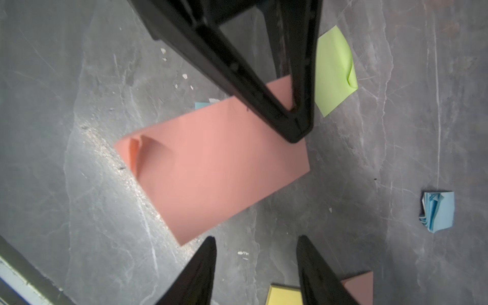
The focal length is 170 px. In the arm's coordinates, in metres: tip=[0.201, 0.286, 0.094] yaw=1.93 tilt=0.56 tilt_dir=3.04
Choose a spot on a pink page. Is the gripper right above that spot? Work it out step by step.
Pink page: at (209, 161)
Where the gripper would land: (231, 204)
Offset right in the image ≈ -0.025 m
Offset up in the image ≈ 0.045 m
Image right, in the arm's axes = (cos(yaw), sin(yaw)) = (cos(1.93), sin(1.93)) = (-0.352, 0.936)
Image up, in the arm's axes = (-sin(yaw), cos(yaw)) = (-0.936, -0.352)
Move = offset right · image right + offset up · image up = -0.025 · (-0.352, 0.936) + 0.045 · (-0.936, -0.352) = (-0.033, -0.039) m
Target = tip + move = (0.201, 0.286) + (-0.033, -0.039) = (0.168, 0.247) m
Length of the move = √((-0.033)² + (-0.039)²) = 0.051 m
Lined up (within 0.02 m)? 0.051 ≥ 0.02, so no
